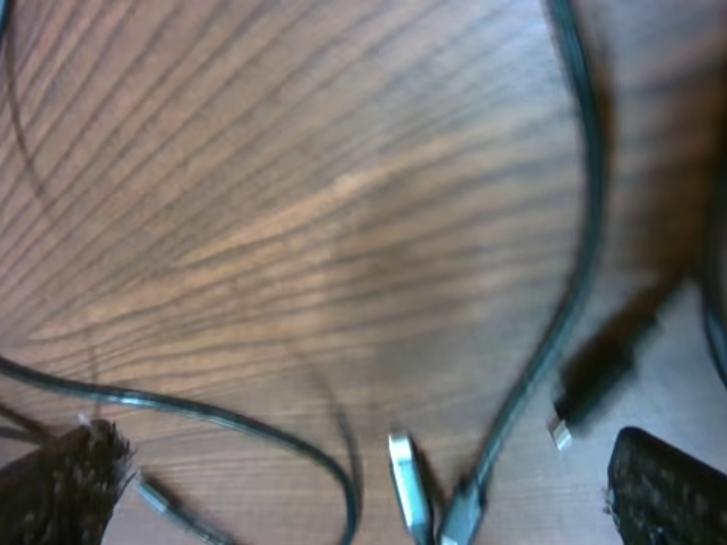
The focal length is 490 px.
Please tell me whether pixel (x=123, y=516) or pixel (x=709, y=291) is farther from the camera.
=> pixel (x=123, y=516)
So how far is pixel (x=676, y=441) from pixel (x=31, y=385)? Roughly is fine.
=> 0.32 m
Length of the straight line joining pixel (x=611, y=85) and pixel (x=470, y=451)? Roughly is fine.
=> 0.12 m
How far is it from pixel (x=709, y=291) over to pixel (x=123, y=516)? Roughly is fine.
=> 0.33 m
